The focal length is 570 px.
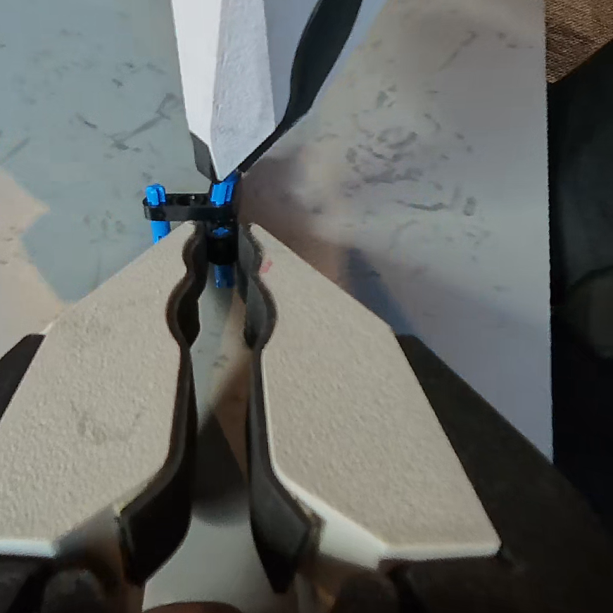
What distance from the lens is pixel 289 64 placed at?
0.321 ft

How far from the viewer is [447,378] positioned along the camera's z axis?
0.09 meters

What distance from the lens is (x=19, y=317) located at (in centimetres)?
12.8

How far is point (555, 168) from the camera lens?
0.815ft

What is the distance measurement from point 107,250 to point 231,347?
0.136ft

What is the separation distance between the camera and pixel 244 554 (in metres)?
0.14

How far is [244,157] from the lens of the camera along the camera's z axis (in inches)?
4.66

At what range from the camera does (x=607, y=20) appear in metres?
1.39

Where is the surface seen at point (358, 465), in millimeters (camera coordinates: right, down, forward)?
(6, 20, 76)

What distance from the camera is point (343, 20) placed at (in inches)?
4.15

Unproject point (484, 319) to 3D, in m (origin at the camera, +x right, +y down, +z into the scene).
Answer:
(0.054, 0.003, 0.188)

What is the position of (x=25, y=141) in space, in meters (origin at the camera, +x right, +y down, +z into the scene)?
(-0.073, -0.043, 0.136)

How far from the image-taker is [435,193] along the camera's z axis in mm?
190
